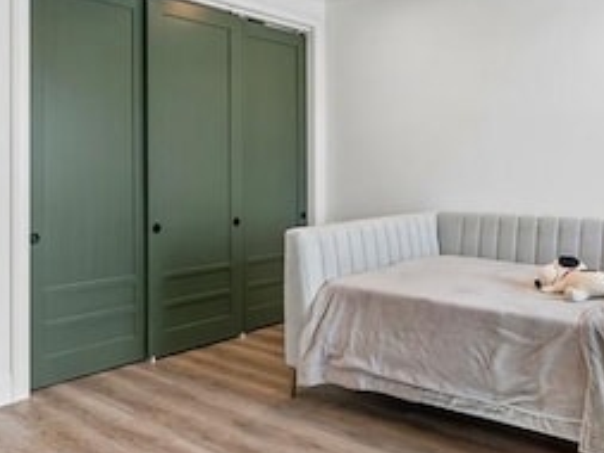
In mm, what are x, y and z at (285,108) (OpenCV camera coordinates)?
(-116, -963, 5041)

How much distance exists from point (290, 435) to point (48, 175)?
6.29 feet

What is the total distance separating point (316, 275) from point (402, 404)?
2.72 ft

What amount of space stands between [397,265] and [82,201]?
1.90 meters

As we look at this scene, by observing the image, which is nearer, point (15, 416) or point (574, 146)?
point (15, 416)

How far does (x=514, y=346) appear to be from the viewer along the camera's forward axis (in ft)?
8.82

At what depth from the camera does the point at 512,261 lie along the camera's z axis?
4.14 m

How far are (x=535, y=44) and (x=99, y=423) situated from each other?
3.45 m

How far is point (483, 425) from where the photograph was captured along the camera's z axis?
3136mm

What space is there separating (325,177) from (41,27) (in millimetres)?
2587

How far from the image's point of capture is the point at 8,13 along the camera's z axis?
3310mm

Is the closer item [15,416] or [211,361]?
[15,416]

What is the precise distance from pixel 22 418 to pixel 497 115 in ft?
11.1

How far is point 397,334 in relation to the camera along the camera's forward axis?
3073 millimetres

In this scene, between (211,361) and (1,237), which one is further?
(211,361)

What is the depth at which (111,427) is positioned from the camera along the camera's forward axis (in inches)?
124

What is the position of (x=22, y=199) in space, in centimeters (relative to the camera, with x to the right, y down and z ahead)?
(-145, -16, 345)

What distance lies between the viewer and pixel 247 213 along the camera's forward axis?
4761 millimetres

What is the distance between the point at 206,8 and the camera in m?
4.32

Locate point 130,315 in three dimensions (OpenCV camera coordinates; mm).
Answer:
(-1038, 529, 4054)

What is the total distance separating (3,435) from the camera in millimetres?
3099
